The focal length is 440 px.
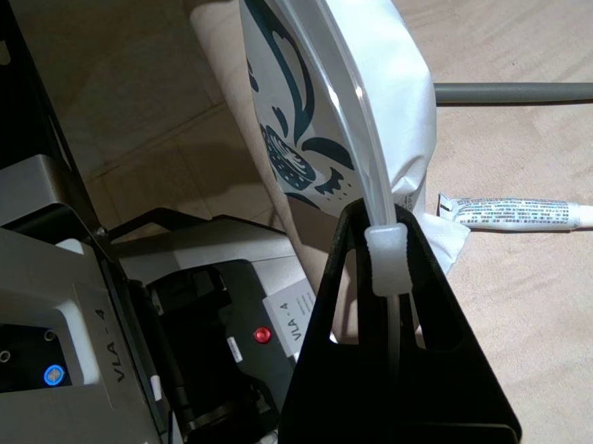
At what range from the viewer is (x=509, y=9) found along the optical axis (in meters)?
0.225

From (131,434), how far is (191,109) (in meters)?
1.026

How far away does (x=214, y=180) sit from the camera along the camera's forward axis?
3.762ft

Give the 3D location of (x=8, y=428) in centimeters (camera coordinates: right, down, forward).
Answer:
(-14.2, 10.3, 22.7)

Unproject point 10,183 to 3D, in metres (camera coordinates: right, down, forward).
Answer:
(-0.252, -0.034, 0.409)

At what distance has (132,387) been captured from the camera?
35.5 cm

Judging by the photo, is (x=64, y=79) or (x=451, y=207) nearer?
(x=451, y=207)

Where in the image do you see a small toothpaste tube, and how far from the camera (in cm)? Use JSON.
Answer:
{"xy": [519, 214], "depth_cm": 18.7}

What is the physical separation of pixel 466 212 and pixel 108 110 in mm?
1284

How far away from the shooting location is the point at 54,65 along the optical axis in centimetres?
138.2

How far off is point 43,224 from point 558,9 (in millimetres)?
424

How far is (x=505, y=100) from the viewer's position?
20.9 centimetres

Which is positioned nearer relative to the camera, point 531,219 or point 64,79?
point 531,219

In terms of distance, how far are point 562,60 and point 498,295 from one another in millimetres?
128

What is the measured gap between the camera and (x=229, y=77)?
0.258m

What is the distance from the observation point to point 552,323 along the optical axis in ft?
0.590

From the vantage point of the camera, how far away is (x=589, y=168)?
195 millimetres

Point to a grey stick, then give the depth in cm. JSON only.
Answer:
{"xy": [579, 90], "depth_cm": 20.1}

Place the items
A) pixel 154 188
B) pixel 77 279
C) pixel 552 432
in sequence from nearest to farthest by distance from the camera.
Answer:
pixel 552 432, pixel 77 279, pixel 154 188
